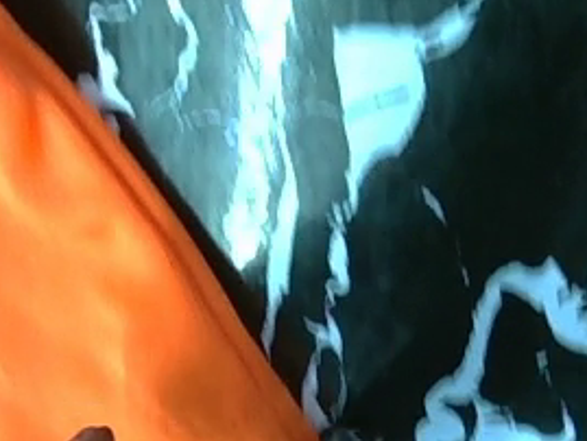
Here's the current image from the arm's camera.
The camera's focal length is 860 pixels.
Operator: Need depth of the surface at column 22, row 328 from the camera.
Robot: About 15.4 cm.
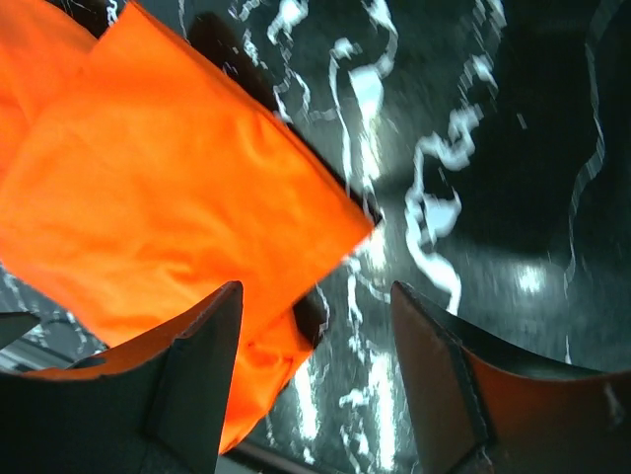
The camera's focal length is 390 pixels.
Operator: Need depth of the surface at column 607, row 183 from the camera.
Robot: About 13.5 cm.
